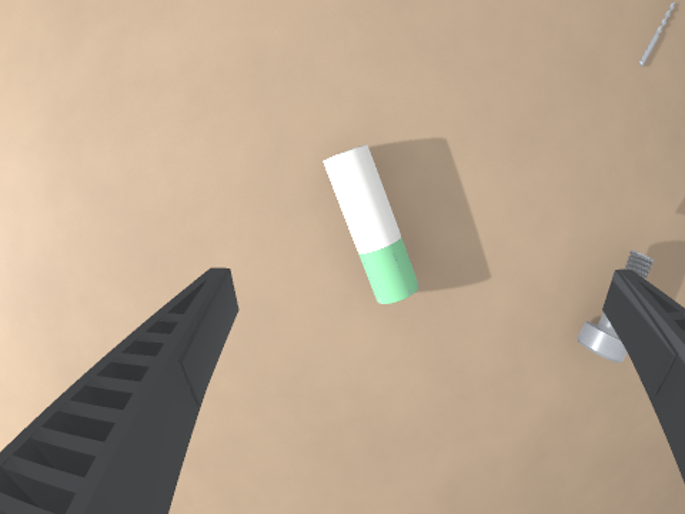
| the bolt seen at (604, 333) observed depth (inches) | 8 |
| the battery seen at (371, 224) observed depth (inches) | 7 |
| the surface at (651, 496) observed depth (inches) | 10 |
